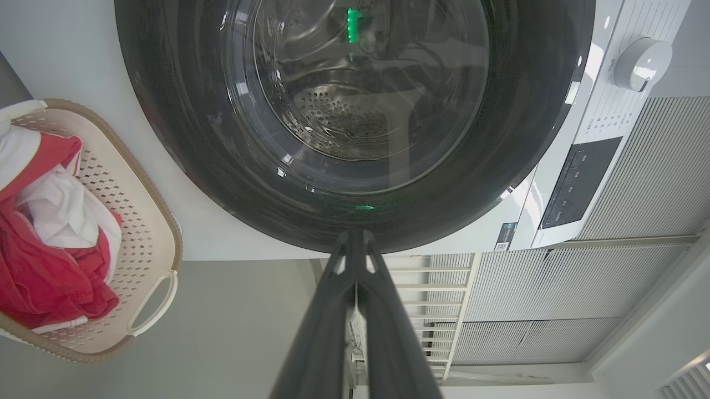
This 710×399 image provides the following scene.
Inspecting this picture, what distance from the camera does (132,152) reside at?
1.360 feet

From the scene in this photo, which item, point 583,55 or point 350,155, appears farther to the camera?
point 350,155

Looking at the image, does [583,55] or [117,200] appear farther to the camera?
[117,200]

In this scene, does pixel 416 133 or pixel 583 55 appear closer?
pixel 583 55

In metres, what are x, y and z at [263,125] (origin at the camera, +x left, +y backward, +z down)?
(0.130, -0.399, -0.097)

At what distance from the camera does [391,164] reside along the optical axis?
42.2cm

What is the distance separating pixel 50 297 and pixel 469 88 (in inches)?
23.64

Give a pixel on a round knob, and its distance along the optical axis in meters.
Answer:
(644, 63), 0.314 meters

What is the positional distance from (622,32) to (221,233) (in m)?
0.659

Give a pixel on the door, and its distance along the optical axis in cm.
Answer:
(355,111), 40.1 cm

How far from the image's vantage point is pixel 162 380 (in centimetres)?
58.0

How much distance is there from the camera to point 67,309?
33.2 cm

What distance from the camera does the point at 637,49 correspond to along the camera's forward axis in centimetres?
31.2

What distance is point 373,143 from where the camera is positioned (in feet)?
1.368

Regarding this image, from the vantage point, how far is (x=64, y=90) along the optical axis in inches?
14.34

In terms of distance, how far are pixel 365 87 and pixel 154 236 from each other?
1.370 ft

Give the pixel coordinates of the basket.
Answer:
(161, 244)

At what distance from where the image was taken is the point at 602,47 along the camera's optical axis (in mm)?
318

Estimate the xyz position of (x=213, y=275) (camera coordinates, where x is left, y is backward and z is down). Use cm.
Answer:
(40.6, -79.0, 24.5)

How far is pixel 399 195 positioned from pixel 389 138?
0.289ft
